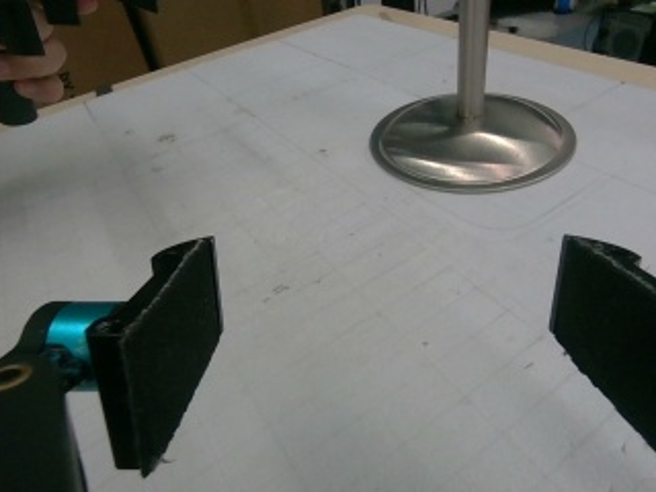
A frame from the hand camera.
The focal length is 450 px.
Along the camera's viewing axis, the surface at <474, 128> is 12.4 in out.
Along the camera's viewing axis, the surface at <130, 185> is 13.9 in out.
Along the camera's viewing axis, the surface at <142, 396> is 2.7 in out.
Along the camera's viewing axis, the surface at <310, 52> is 21.2 in out.
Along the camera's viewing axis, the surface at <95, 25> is 56.6 in out.
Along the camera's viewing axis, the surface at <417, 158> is 12.2 in out.
